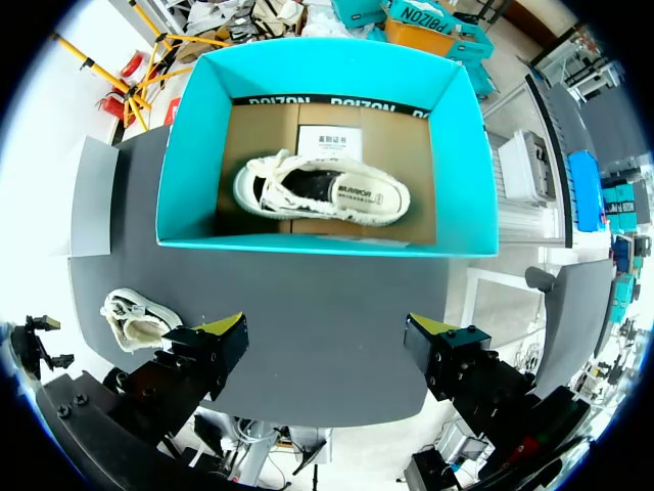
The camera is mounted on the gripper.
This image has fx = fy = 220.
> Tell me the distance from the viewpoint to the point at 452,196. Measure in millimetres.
I'd estimate 292 mm.
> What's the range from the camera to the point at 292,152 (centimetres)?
It's roughly 34.5 cm from the lens.
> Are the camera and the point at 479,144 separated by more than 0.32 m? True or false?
False.
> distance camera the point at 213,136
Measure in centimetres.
Around 29.4 cm.
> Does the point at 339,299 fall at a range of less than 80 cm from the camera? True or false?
True.
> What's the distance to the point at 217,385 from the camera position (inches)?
I'd say 2.8 in.
